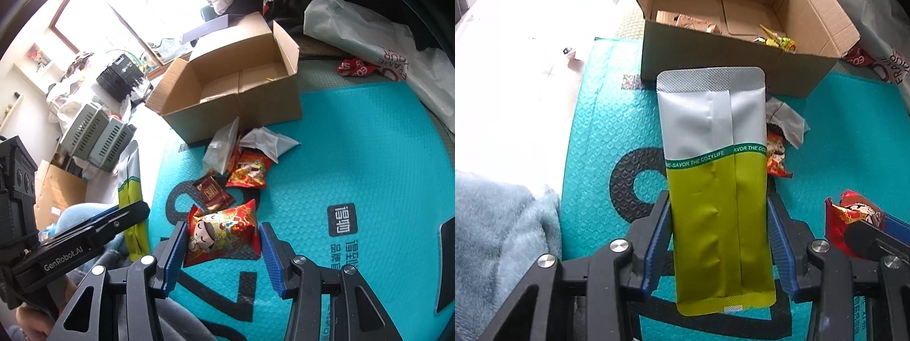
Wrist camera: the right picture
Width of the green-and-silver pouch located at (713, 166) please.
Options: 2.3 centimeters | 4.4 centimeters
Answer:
4.4 centimeters
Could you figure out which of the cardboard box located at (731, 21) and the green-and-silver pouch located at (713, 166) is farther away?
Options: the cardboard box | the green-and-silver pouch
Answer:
the cardboard box
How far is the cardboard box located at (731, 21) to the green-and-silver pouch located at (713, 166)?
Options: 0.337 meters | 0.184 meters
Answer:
0.337 meters
